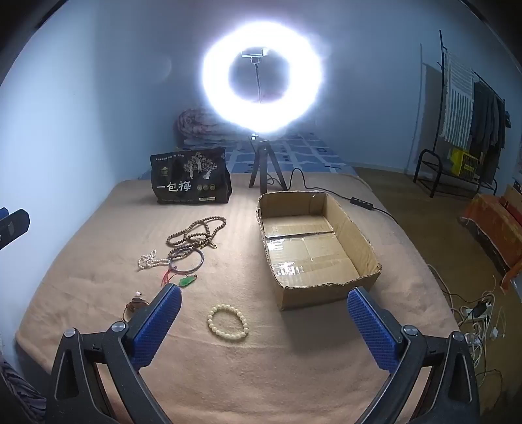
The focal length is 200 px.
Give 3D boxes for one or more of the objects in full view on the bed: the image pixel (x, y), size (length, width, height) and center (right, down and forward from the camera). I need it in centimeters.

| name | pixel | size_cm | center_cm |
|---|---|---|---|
| cardboard box | [315, 254] | [27.5, 18.1, 6.8] | [9.8, 5.3, 37.4] |

